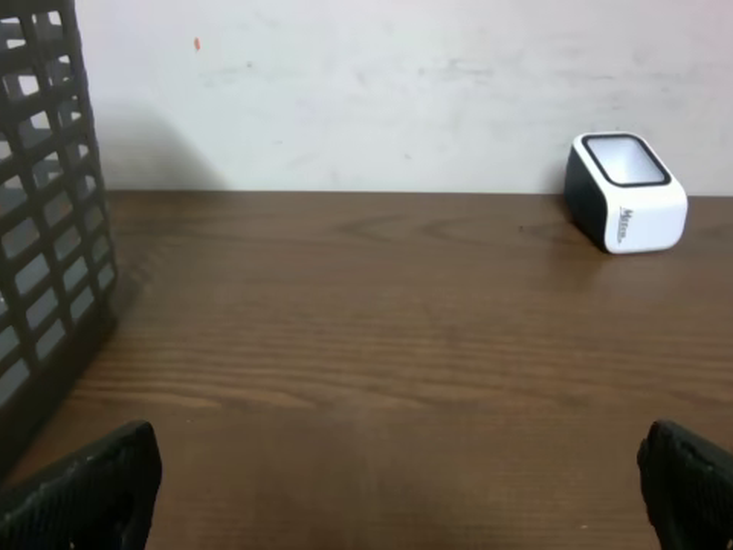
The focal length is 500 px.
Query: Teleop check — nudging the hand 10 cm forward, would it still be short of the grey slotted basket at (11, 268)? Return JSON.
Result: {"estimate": true}
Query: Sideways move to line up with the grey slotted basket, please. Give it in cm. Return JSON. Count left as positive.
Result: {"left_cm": 19.9}
